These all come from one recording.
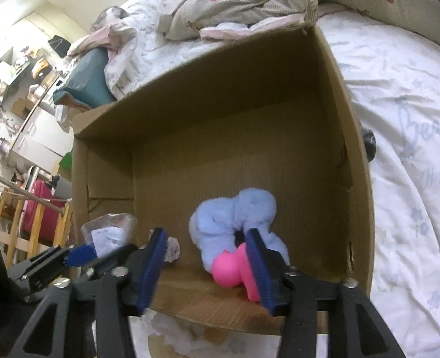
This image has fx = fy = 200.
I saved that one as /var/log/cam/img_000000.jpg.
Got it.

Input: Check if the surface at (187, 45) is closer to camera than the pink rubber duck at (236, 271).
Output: no
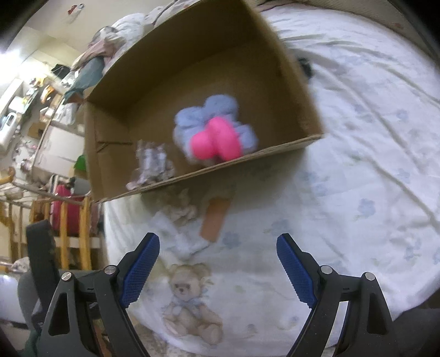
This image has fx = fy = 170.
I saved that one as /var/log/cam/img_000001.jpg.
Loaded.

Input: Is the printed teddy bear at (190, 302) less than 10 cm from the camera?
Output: no
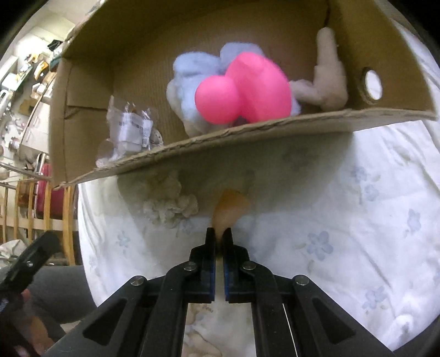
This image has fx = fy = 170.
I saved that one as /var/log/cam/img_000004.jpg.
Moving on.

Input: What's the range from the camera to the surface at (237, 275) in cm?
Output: 7.5
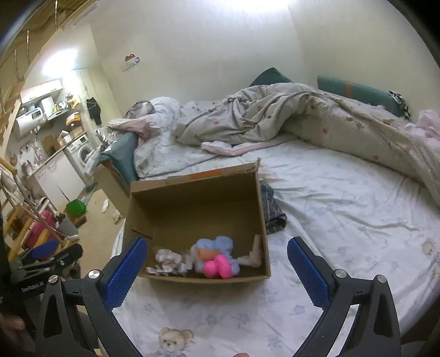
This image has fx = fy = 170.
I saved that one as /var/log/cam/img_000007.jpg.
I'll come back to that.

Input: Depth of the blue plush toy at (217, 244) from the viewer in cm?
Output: 32.0
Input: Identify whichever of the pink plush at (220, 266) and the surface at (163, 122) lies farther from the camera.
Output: surface at (163, 122)
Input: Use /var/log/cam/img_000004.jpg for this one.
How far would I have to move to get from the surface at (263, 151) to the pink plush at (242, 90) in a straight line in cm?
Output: 7.1
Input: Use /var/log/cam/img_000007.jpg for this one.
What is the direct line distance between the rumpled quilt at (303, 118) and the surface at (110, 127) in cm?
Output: 100.4
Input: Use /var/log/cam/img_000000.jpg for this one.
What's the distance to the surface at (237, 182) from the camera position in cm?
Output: 21.3
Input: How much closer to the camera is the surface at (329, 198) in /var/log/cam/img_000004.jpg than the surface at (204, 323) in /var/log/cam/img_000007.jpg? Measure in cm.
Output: 13.6
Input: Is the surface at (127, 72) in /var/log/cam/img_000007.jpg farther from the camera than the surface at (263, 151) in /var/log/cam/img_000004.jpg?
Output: yes
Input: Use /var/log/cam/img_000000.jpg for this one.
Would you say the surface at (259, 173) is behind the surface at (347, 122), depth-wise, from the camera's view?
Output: yes
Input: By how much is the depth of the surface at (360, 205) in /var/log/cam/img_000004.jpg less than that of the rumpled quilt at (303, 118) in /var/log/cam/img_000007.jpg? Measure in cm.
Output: 52.1
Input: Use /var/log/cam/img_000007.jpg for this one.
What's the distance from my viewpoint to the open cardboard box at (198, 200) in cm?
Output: 39.5
